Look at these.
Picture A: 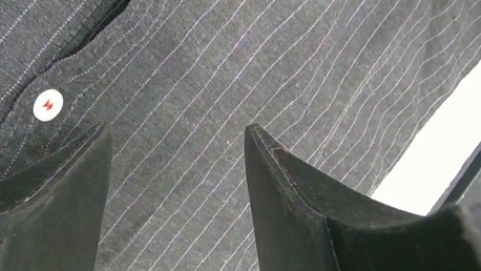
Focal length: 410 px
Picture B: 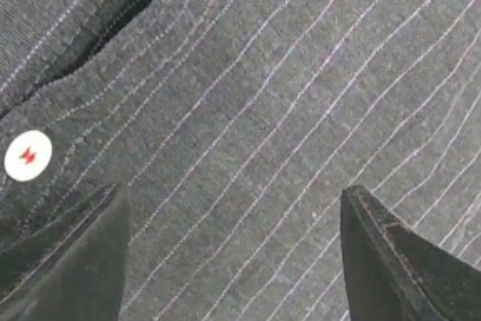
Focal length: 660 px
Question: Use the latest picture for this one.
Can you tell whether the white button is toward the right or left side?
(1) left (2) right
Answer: (1) left

